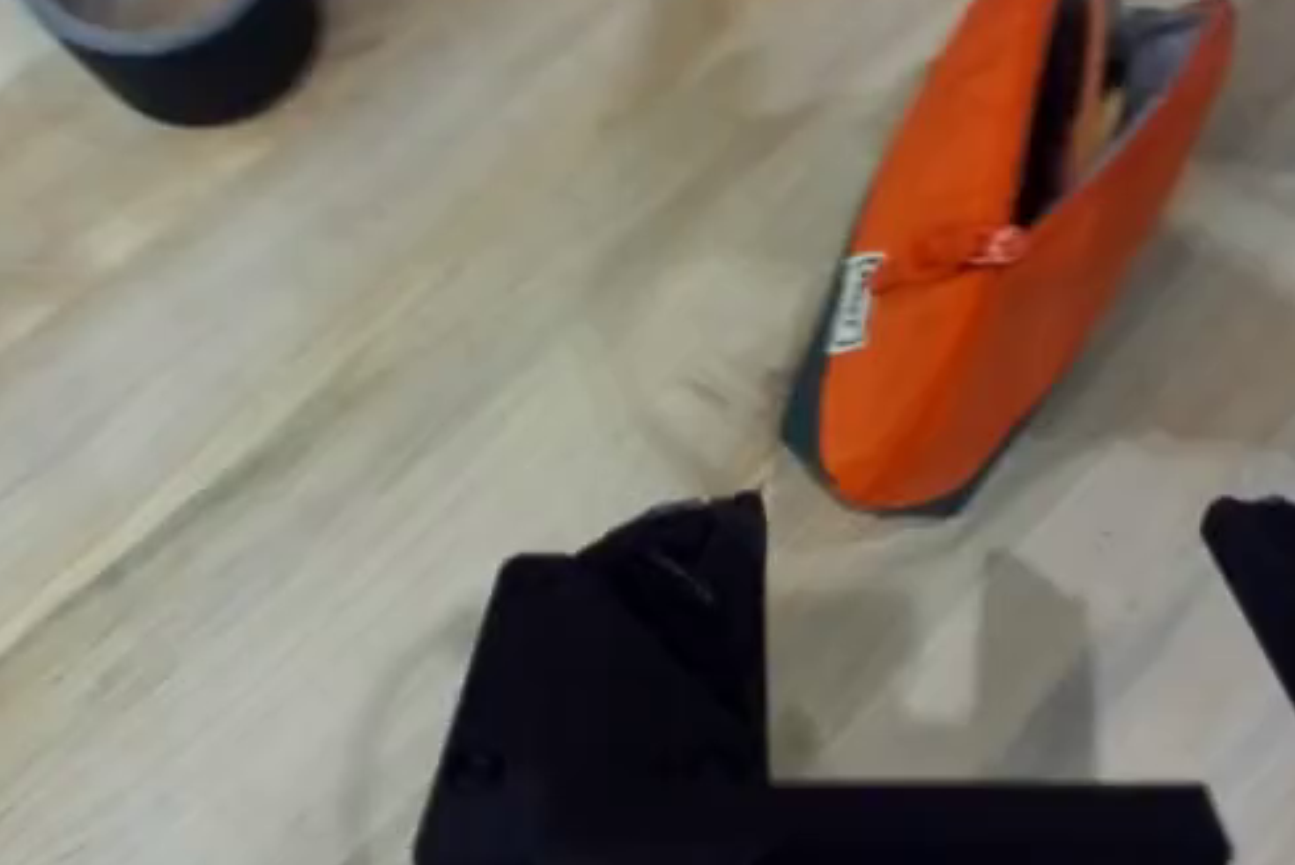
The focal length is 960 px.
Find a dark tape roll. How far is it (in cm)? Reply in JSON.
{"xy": [210, 67], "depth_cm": 35.7}
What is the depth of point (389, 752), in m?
0.340
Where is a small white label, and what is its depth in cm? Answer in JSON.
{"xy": [849, 329], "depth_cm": 34.4}
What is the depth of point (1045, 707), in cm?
36.1
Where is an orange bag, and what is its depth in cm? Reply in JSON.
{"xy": [963, 220], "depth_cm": 30.2}
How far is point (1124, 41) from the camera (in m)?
0.386
